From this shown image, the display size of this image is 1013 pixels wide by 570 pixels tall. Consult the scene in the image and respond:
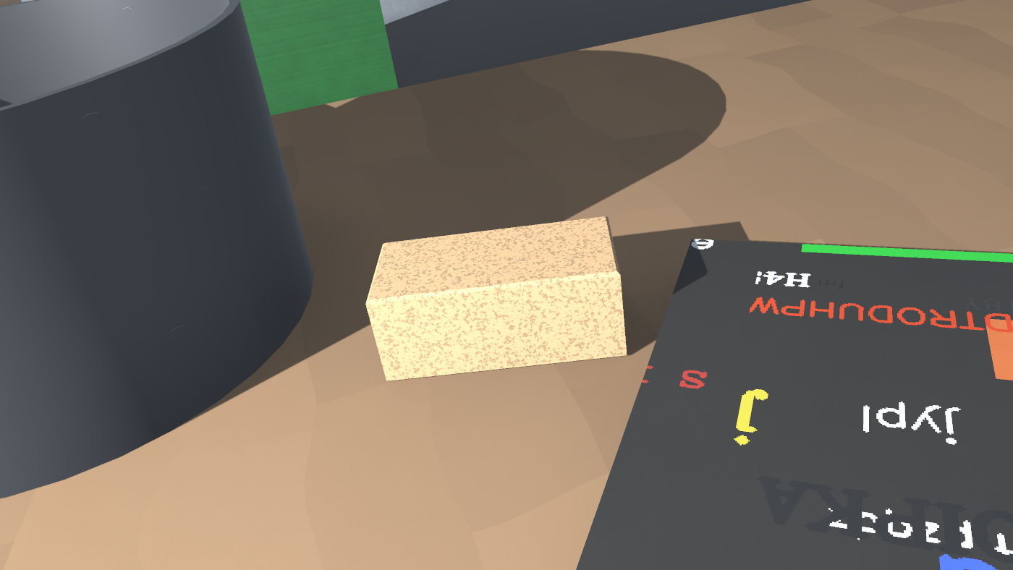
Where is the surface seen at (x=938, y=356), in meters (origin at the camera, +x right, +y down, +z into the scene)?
(0.101, 0.017, 0.194)

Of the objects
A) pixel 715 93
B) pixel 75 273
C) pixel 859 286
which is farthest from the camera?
pixel 715 93

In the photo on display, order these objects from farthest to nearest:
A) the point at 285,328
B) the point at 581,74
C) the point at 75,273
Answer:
1. the point at 581,74
2. the point at 285,328
3. the point at 75,273

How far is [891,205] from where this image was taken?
28.1 centimetres

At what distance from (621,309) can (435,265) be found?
53 mm

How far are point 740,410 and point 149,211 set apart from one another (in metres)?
0.15

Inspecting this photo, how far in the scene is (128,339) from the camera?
0.699 ft

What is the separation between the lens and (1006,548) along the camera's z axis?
0.15 meters

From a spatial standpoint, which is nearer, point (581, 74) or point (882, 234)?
point (882, 234)

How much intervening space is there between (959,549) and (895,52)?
325mm

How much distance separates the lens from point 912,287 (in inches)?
8.60

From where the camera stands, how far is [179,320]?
222 millimetres

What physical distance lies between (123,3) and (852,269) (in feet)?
0.88

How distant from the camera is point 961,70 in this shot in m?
0.38

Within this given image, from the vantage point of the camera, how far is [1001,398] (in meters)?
0.18

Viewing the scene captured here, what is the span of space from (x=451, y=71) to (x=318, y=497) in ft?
8.54

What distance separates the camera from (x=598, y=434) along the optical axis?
0.20 metres

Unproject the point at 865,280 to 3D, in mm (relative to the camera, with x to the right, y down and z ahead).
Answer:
(97, -1, 224)

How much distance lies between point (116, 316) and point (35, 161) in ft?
0.14

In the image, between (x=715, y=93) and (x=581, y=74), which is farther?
(x=581, y=74)

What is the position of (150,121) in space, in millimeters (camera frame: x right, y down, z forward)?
(-87, -40, 203)

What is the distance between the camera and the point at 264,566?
7.24 inches
